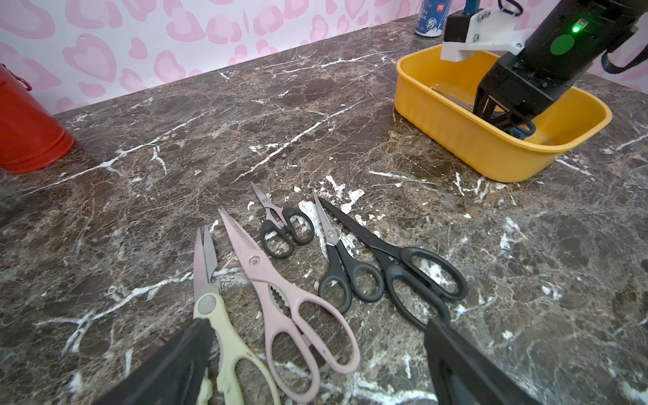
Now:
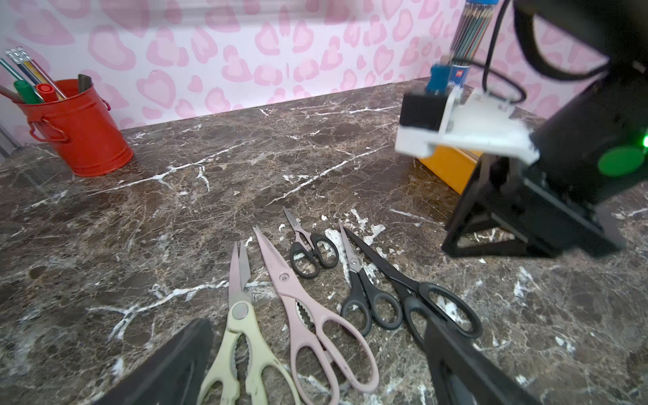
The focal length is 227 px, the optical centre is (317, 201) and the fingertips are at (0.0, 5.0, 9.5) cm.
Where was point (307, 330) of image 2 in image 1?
[282, 315]
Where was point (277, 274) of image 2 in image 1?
[247, 258]
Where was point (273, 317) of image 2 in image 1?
[246, 305]
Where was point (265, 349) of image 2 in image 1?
[236, 341]
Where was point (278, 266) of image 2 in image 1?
[247, 249]
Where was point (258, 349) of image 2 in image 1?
[228, 343]
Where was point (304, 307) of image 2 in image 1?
[278, 290]
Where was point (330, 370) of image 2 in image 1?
[309, 354]
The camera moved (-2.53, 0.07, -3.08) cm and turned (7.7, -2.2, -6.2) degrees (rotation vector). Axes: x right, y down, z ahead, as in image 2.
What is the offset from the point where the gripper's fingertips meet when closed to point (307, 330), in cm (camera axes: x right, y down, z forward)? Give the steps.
Match in image 1: (282, 315)
Lens distortion: small
With the camera's turn undone = (282, 315) rotated by (-7.7, 2.2, 6.2) degrees = (274, 351)
Parallax in x = 274 - 307 = -33 px
Pixels from centre = 274 - 317 = -43 px
Depth = (focal length * move right - pixels from centre * move ahead) / parallax = (227 * (-2.53) - (-43) * (-3.08)) / (-33) = (-574.31 - 132.44) / (-33) = -706.75 / (-33) = 21.4 cm
Right of the camera ~ -0.9 cm
Down from the camera ~ 11.4 cm
From the fingertips = (right, down, depth) - fingertips = (-0.9, 11.4, 21.4) - (0.0, 5.0, 9.5) = (-0.9, 6.4, 11.9) cm
Is that point where the fingertips would close? no
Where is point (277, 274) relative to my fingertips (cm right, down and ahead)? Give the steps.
Match in image 1: (247, 258)
Lens distortion: small
With the camera's turn undone = (247, 258) rotated by (-7.7, 2.2, 6.2) degrees = (246, 283)
Parallax in x = 246 - 277 = -31 px
Pixels from centre = 246 - 317 = -71 px
Depth = (focal length * move right - pixels from centre * move ahead) / parallax = (227 * (-2.53) - (-71) * (-3.08)) / (-31) = (-574.31 - 218.68) / (-31) = -792.99 / (-31) = 25.6 cm
Right of the camera ~ -4.4 cm
Down from the camera ~ 7.7 cm
From the fingertips = (right, down, depth) - fingertips = (-4.4, 7.7, 25.6) - (0.0, 5.0, 9.5) = (-4.4, 2.7, 16.1) cm
Is that point where the fingertips would close? no
